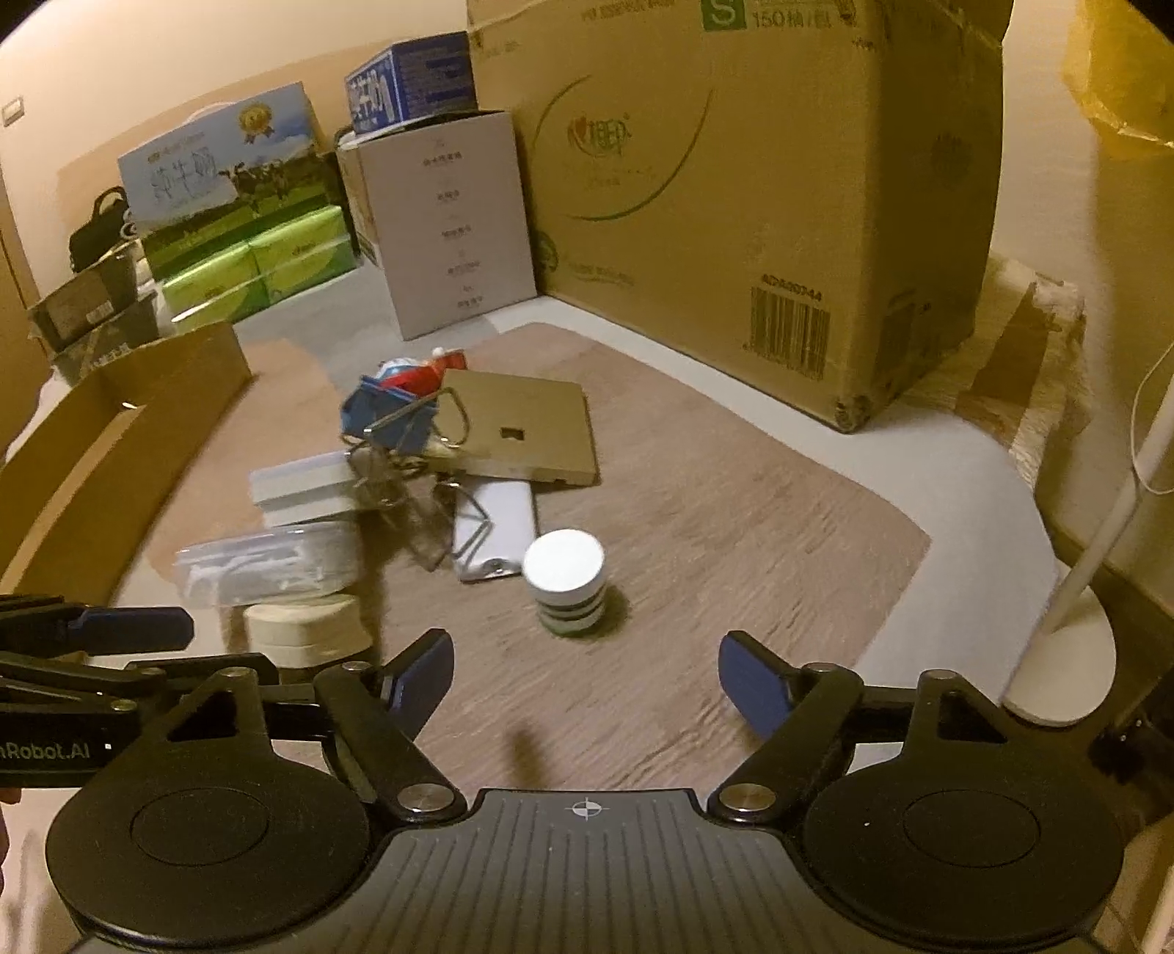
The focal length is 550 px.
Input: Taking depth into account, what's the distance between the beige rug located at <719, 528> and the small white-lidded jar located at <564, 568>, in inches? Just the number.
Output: 3.4
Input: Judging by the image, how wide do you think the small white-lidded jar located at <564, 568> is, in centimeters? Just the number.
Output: 2.9
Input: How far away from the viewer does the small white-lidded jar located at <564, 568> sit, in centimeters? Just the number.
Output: 20.7
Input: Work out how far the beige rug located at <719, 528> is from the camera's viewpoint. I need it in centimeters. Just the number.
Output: 25.4
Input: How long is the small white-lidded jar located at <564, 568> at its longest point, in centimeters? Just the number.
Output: 4.2
